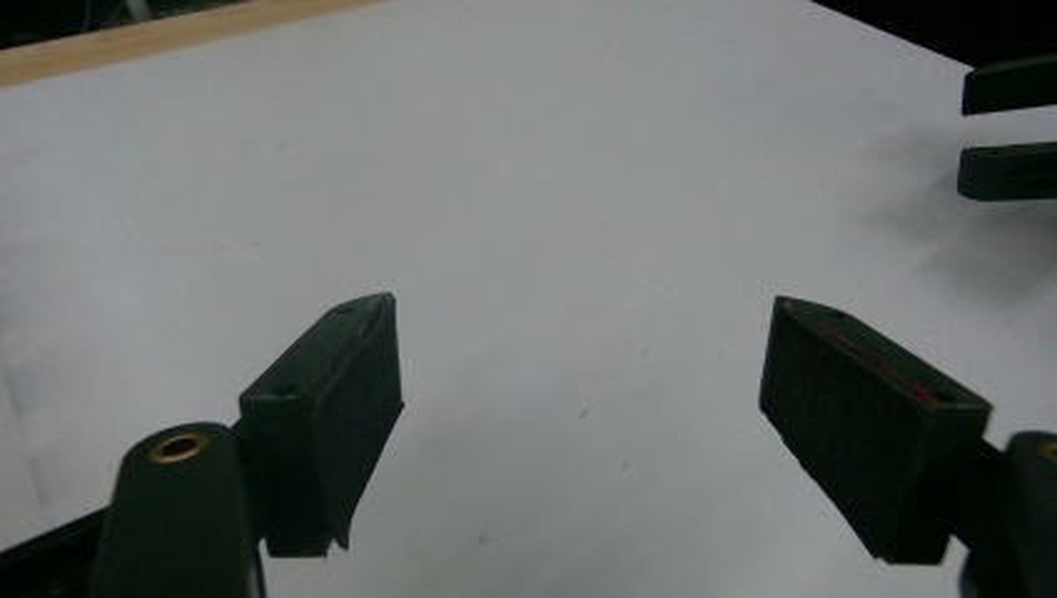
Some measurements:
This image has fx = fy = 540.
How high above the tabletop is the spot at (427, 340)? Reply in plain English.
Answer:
The spot at (427, 340) is 0.0 centimetres above the tabletop.
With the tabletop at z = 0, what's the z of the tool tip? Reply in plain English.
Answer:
To bring its tips level with the tabletop, the hand must descend 7.8 centimetres.
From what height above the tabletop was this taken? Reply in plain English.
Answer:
The lens's height over the tabletop is 17.0 centimetres.
